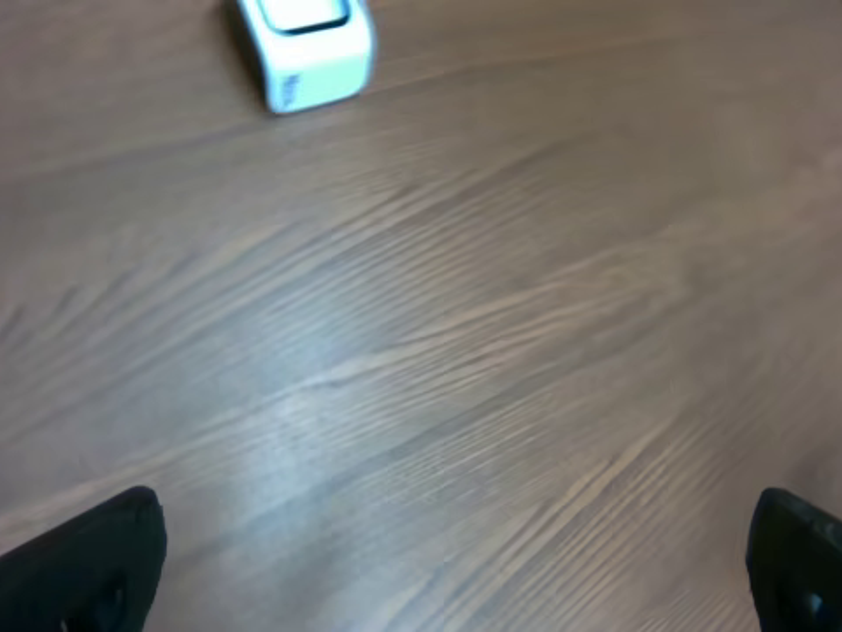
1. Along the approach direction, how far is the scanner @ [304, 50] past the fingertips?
40.0 cm
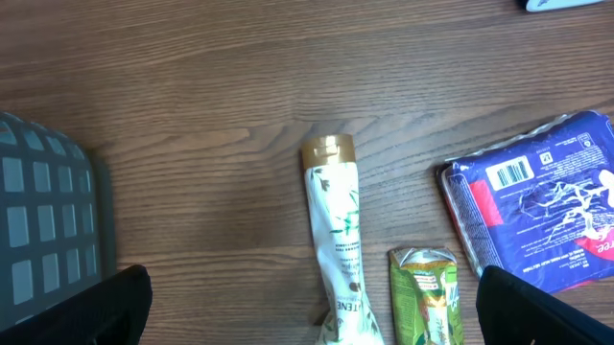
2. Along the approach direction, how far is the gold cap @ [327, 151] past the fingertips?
17.7 cm
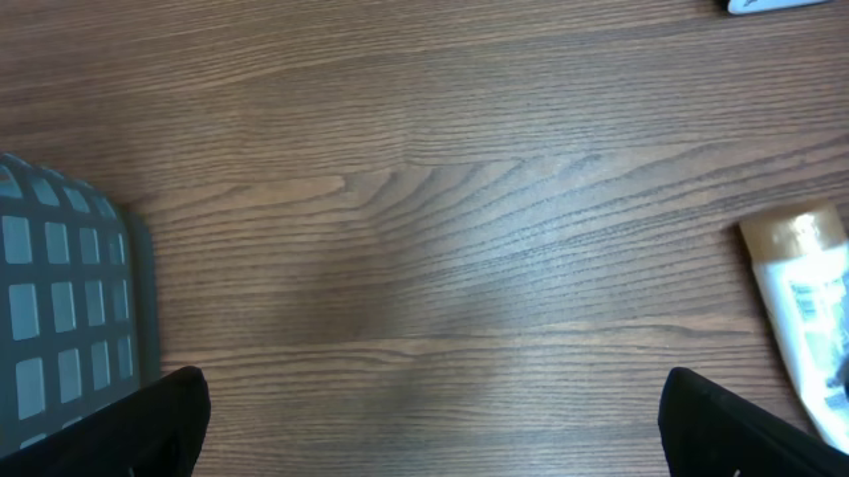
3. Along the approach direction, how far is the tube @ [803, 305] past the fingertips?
15.8 cm
